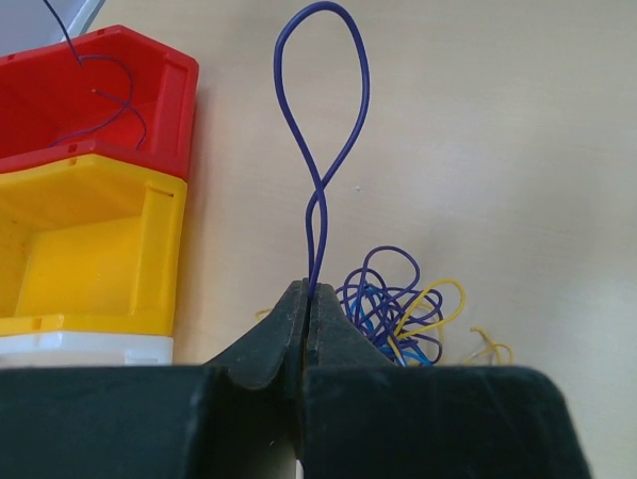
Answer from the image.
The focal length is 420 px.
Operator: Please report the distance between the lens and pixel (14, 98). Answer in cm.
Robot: 37.8cm
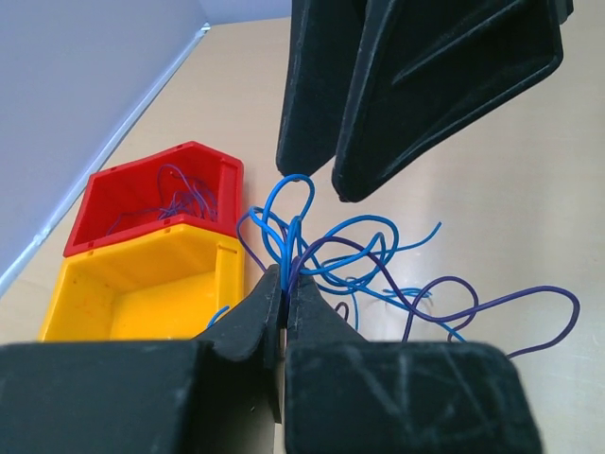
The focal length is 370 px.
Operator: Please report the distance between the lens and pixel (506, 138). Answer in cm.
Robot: 39.8cm
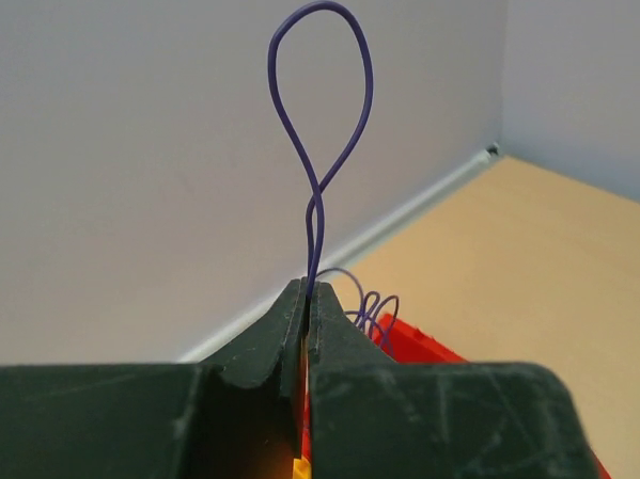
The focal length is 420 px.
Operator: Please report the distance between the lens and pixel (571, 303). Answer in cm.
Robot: 37.6cm
